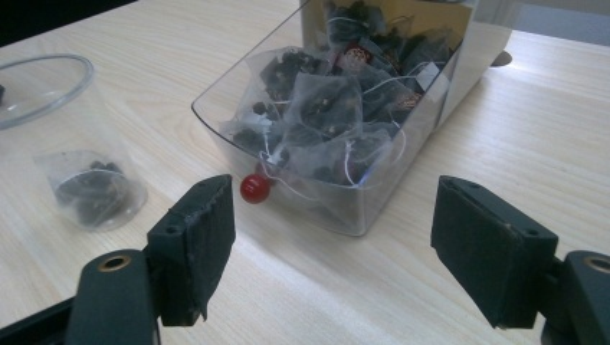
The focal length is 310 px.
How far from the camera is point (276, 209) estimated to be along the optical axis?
0.688 feet

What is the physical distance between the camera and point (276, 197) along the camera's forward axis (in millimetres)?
197

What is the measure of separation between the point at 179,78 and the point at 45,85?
0.166 metres

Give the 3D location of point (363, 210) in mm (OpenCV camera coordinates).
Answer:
(31, 19, 163)

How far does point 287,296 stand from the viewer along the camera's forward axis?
0.170 metres

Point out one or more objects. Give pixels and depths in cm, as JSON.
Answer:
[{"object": "small glossy red ball", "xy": [255, 189], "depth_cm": 17.7}]

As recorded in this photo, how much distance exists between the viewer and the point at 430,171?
226 millimetres

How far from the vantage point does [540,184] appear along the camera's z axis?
21.3 cm

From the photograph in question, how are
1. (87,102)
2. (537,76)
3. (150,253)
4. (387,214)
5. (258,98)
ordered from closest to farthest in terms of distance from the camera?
(150,253)
(87,102)
(387,214)
(258,98)
(537,76)

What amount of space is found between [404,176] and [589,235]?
11.1 cm

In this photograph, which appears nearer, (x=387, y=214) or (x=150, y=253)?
(x=150, y=253)

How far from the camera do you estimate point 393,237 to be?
0.191m

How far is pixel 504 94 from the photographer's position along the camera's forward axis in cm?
28.7

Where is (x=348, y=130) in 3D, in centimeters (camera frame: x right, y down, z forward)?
(2.5, -2.4, 17.4)

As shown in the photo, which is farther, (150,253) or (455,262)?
(455,262)

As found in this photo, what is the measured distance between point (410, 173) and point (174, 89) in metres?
0.248

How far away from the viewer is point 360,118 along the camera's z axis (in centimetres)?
18.8

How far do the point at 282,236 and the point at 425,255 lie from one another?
8.6 cm
